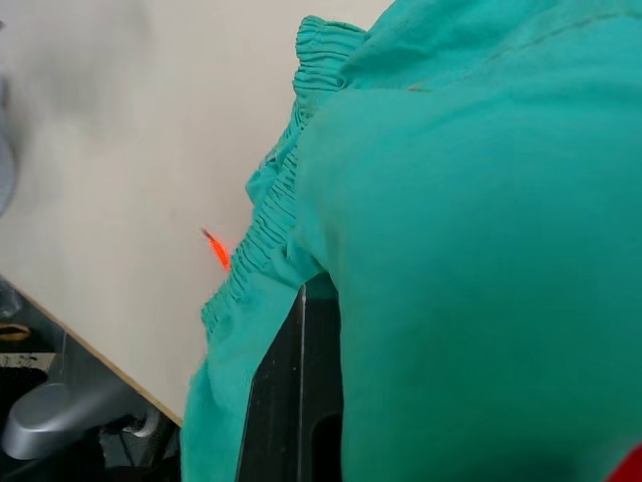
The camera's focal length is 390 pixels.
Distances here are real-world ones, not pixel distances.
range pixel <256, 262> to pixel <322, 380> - 0.073 m
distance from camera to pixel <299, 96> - 0.142 m
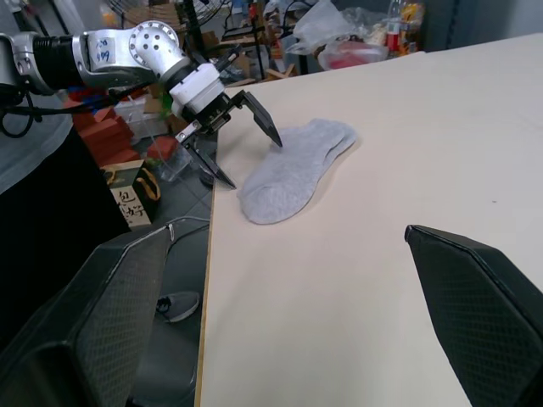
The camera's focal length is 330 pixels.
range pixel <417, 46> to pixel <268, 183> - 0.937 m
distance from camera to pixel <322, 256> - 0.279 m
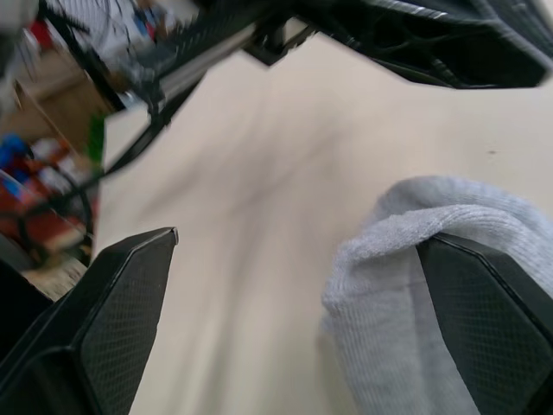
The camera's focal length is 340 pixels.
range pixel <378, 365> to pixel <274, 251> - 0.111 m
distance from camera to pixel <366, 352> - 0.098 m
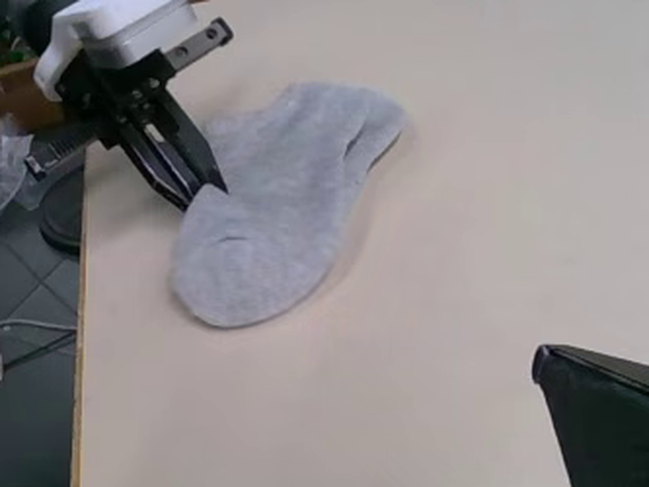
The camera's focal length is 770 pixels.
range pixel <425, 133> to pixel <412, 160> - 0.028 m
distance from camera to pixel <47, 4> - 0.351 m
